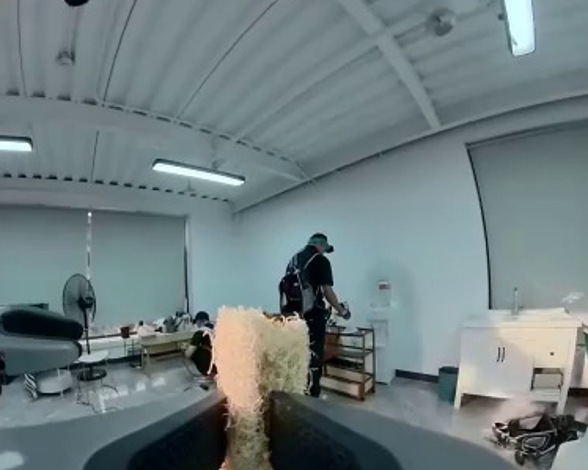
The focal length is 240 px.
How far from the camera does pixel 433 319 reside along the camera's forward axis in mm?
2298

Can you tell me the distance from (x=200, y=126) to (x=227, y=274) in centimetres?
277.3

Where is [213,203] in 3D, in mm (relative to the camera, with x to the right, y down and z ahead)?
(-1508, -625, 4308)

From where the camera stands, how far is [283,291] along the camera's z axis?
2.132 metres

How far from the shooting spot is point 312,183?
353.1 cm

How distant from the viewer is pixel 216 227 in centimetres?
429.0

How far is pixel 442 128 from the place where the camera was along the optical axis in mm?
2268

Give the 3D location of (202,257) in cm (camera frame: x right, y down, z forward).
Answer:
(-164.1, 36.9, 400.1)

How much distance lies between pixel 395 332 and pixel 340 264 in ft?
3.528

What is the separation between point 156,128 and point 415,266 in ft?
9.796

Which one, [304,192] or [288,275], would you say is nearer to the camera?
[288,275]

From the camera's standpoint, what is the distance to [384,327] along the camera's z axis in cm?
239.3

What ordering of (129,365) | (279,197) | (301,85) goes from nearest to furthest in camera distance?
(301,85)
(129,365)
(279,197)

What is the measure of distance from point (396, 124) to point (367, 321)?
7.219ft

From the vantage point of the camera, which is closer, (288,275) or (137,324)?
(288,275)

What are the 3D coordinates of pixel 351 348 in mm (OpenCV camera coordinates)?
(648, 1189, 2355)

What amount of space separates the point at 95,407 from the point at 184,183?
3.270 meters

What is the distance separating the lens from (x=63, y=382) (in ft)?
4.888

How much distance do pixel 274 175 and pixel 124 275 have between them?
2.853 metres

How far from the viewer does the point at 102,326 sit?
8.767 ft

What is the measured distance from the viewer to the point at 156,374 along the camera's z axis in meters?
2.358

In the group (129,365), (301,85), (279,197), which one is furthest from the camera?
(279,197)

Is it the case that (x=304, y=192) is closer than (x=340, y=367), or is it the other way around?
(x=340, y=367)
